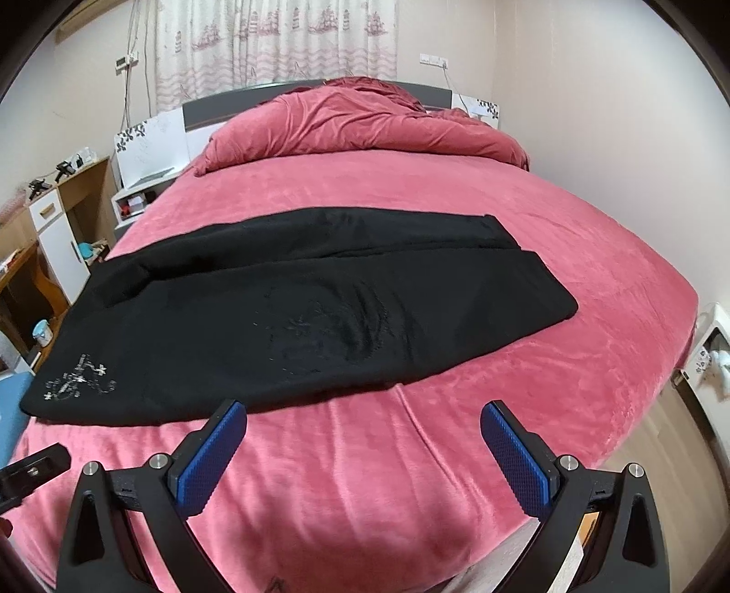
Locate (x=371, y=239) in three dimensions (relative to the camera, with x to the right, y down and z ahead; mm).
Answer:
(12, -110, 380)

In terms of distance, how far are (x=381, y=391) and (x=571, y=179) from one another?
1.991 meters

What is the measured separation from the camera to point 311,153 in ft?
3.301

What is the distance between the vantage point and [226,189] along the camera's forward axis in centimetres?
68.8

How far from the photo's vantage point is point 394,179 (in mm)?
698

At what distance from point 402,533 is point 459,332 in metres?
0.200

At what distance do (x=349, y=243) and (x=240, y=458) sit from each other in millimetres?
292

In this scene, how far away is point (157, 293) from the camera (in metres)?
0.304

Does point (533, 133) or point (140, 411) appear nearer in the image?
point (140, 411)

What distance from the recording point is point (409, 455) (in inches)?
8.06

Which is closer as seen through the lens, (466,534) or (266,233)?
(466,534)

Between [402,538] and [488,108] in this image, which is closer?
[402,538]

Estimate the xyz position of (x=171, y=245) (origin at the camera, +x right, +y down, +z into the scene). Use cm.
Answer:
(-27.1, -10.5, 32.3)

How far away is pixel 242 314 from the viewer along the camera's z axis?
0.279 meters

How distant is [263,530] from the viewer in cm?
15.4

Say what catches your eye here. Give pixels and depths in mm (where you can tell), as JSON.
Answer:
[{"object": "long black fabric pants", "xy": [320, 310], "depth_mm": 285}, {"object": "pink plush cover", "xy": [456, 186], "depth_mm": 693}, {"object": "silver floral embroidery", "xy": [80, 379]}, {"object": "bunched pink-red duvet", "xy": [365, 128], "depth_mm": 995}]

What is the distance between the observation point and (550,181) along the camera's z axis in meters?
1.484

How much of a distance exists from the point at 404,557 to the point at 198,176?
4.289 ft
